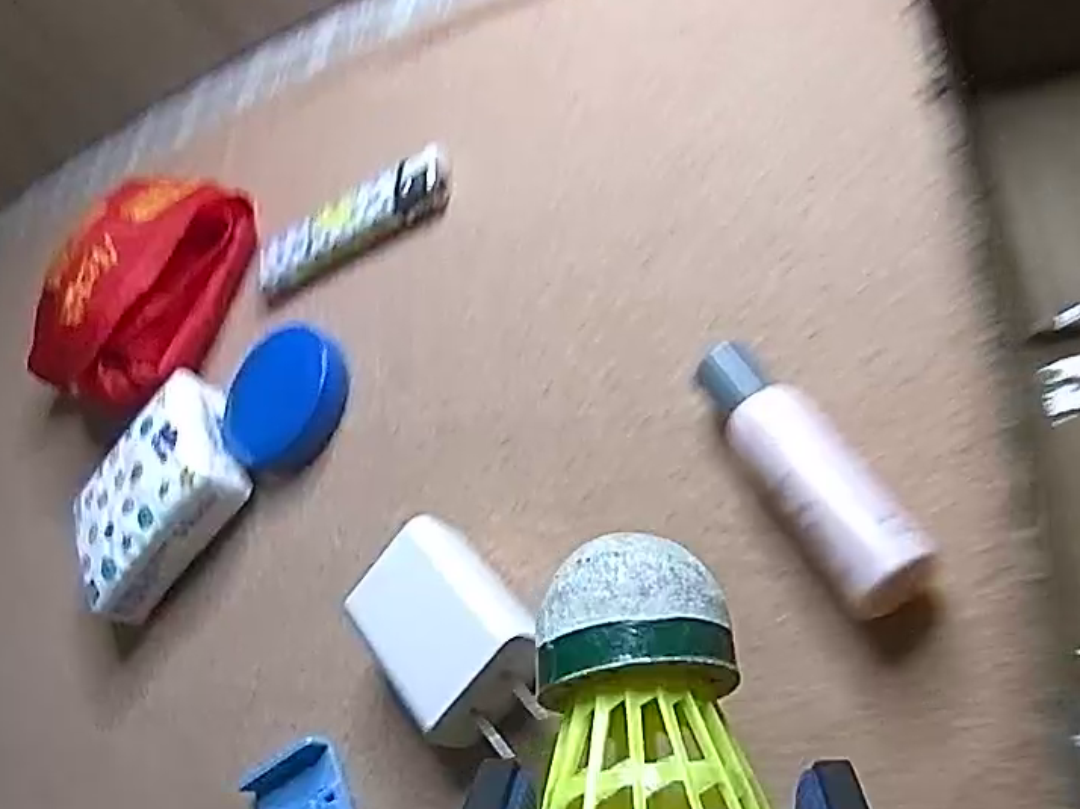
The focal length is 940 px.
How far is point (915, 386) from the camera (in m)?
0.191
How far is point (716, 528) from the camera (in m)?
0.202
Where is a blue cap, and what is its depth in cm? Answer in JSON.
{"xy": [282, 416], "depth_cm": 25.9}
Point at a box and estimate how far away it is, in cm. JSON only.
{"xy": [165, 490], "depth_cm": 25.2}
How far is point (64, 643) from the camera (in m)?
0.303
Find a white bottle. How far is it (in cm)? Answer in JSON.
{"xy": [862, 539], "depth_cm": 16.9}
